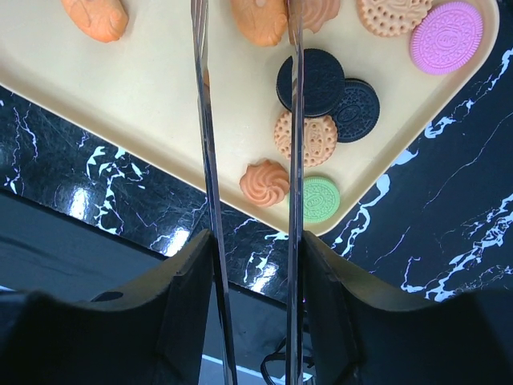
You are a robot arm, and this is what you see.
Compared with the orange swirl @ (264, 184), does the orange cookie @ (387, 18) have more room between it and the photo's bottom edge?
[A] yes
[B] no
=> A
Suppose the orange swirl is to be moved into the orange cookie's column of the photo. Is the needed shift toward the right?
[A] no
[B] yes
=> B
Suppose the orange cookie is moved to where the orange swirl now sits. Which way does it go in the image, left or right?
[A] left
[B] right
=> A
